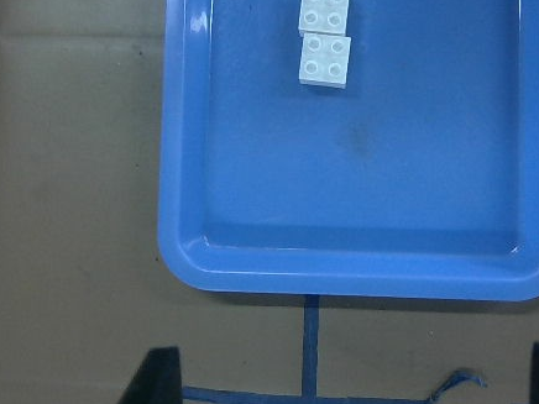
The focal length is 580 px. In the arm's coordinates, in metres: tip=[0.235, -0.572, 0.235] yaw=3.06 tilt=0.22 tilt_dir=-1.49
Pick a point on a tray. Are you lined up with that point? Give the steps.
Tray: at (415, 182)
Where the gripper would land: (343, 276)
Error right in the image ≈ 0.052 m
Error up in the image ≈ 0.059 m
Image right, in the arm's axes = (cos(yaw), sin(yaw)) = (cos(3.06), sin(3.06)) = (-0.997, 0.082)
Image up, in the arm's axes = (-sin(yaw), cos(yaw)) = (-0.082, -0.997)
Move = error right × image right + error up × image up = 0.052 × (-0.997, 0.082) + 0.059 × (-0.082, -0.997) = (-0.057, -0.055) m
Goal = tip + move = (0.235, -0.572) + (-0.057, -0.055) = (0.178, -0.627) m
Distance to move = √((-0.057)² + (-0.055)²) = 0.079 m
Lined up (within 0.02 m)? 0.079 ≥ 0.02, so no
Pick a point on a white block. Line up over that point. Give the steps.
White block: at (325, 52)
Where the gripper would land: (343, 276)
Error right in the image ≈ -0.007 m
Error up in the image ≈ 0.147 m
Image right, in the arm's axes = (cos(yaw), sin(yaw)) = (cos(3.06), sin(3.06)) = (-0.997, 0.082)
Image up, in the arm's axes = (-sin(yaw), cos(yaw)) = (-0.082, -0.997)
Move = error right × image right + error up × image up = -0.007 × (-0.997, 0.082) + 0.147 × (-0.082, -0.997) = (-0.005, -0.147) m
Goal = tip + move = (0.235, -0.572) + (-0.005, -0.147) = (0.230, -0.719) m
Distance to move = √((-0.005)² + (-0.147)²) = 0.147 m
Lined up to begin with (within 0.02 m)? 0.147 ≥ 0.02, so no
